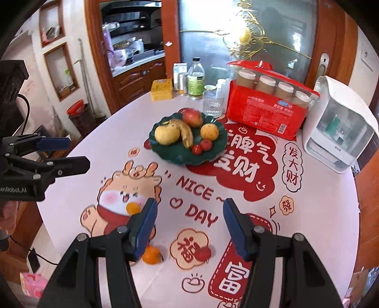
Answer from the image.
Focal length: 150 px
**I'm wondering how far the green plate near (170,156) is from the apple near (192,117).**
14.6 centimeters

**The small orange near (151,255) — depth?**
22.6 centimeters

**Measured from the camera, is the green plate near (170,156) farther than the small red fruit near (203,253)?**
Yes

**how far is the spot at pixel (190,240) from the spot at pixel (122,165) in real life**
28.5 centimeters

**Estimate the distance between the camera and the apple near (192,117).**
44.3 centimeters

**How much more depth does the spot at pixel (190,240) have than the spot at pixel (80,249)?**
22.5 centimeters

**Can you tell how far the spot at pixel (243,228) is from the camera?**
7.8 centimeters

